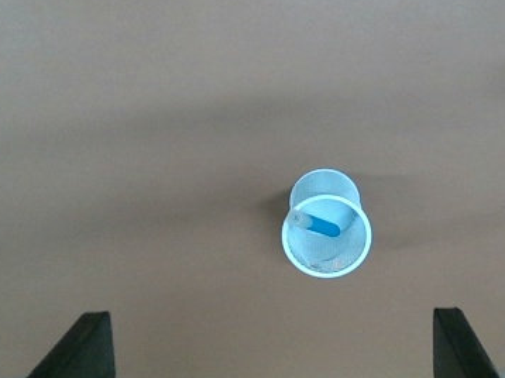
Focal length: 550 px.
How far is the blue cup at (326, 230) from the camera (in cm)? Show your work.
True size ≈ 12.4 cm
Edges: (326, 169), (326, 278)
Size in the image = 278 − 169 = 109 px
Distance = focal length × true size ÷ size in the image = 550 × 12.4 ÷ 109 = 62.6 cm
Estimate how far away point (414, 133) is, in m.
0.625
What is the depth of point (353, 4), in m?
0.599
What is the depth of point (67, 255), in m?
0.657
